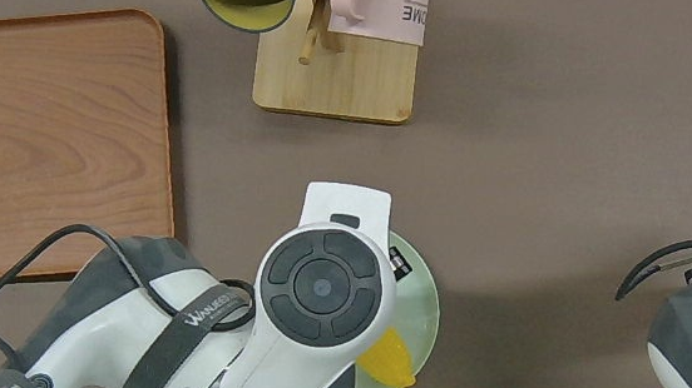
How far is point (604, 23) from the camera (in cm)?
88.0
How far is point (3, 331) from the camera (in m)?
0.844
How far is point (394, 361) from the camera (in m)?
0.790
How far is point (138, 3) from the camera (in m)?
0.876
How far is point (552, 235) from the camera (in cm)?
86.0
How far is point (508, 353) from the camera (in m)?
0.847
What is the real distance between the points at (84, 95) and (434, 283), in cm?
39.9
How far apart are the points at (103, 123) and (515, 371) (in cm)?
48.0
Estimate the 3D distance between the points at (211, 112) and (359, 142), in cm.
15.4
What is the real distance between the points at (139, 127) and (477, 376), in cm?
41.8
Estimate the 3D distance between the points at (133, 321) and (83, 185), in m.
0.397
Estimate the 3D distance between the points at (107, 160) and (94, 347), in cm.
40.8
